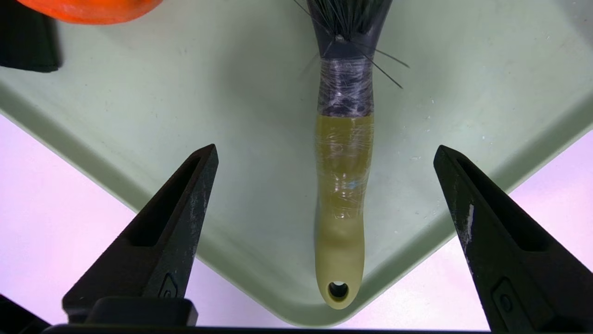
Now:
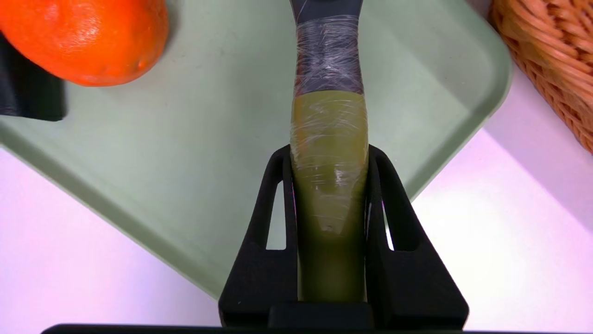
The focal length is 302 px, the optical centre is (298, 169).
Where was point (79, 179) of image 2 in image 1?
[84, 145]
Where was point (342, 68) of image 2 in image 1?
moved
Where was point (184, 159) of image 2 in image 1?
[207, 126]
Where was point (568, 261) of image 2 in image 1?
out of view
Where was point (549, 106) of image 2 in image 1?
out of view
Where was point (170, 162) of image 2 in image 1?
[191, 128]
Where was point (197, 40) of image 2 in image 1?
out of view
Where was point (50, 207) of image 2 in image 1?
[55, 176]
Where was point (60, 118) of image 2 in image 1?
[55, 68]
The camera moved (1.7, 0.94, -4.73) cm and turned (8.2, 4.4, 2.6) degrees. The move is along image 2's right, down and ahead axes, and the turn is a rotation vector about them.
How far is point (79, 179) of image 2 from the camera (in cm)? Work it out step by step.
Same point in image 1: (84, 145)
Lens distortion: small
Corrected for the turn = (84, 145) rotated by (-8.2, -4.4, -2.6) degrees = (47, 199)
Disparity in x = 47 - 79 = -32 px
Pixels from centre = 47 - 298 = -251 px
Depth = (focal length * move right - pixels from centre * move ahead) / disparity = (302 * 1.7 - (-251) * (-4.73)) / (-32) = (513.4 - 1187.23) / (-32) = -673.83 / (-32) = 21.1 cm
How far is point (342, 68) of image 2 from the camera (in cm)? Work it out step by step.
Same point in image 1: it moved, so can't triangulate
Depth ≈ 10.0 cm
